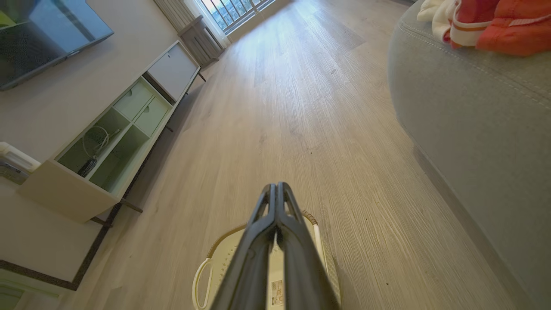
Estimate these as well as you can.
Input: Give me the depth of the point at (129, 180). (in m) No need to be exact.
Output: Judging by eye, the point at (129, 180) is 1.3 m from the camera.
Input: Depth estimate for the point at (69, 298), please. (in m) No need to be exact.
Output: The z-distance from the camera to the point at (69, 298) is 1.1 m.
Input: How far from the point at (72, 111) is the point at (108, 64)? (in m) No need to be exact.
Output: The distance of the point at (108, 64) from the point at (72, 111) is about 0.7 m.
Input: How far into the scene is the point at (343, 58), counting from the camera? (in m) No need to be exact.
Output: The range from the camera to the point at (343, 58) is 1.1 m.
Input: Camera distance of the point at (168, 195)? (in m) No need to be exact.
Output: The range from the camera to the point at (168, 195) is 1.2 m.
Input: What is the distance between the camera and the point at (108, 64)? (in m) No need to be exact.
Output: The distance from the camera to the point at (108, 64) is 1.9 m.
